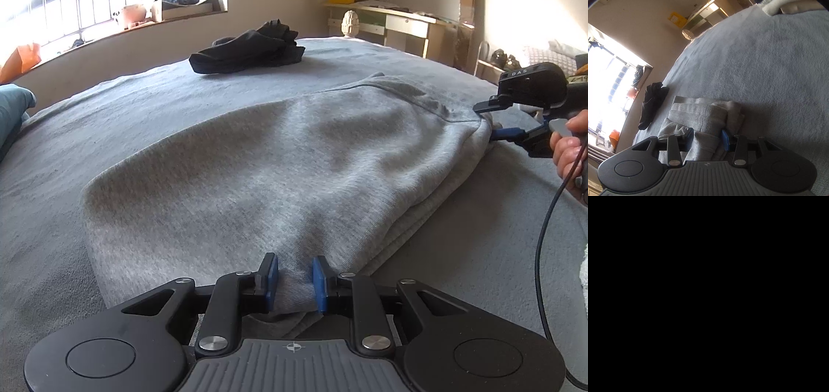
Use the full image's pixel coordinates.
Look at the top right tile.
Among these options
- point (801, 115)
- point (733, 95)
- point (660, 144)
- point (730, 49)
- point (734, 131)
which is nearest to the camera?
point (660, 144)

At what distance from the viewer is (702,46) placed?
1.756 ft

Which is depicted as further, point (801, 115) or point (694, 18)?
point (694, 18)

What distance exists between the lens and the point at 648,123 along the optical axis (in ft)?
1.80

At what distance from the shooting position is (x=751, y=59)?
8.86 inches

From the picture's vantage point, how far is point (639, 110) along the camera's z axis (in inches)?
51.94

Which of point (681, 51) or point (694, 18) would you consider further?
point (681, 51)

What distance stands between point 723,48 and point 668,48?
4.524 feet

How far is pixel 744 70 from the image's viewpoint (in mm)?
226

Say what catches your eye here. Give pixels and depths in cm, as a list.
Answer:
- ribbed hem (699, 114): 16.2 cm

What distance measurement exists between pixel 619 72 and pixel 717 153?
2.32m

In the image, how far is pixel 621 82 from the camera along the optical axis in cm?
160.8

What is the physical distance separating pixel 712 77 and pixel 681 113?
14.9 centimetres

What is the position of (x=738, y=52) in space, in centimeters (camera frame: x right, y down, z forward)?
(8.2, -13.7, 27.2)

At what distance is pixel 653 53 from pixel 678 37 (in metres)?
0.46

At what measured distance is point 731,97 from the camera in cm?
21.6

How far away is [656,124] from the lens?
46.7cm

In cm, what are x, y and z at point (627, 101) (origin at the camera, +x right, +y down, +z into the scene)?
(-152.2, -4.4, 169.9)
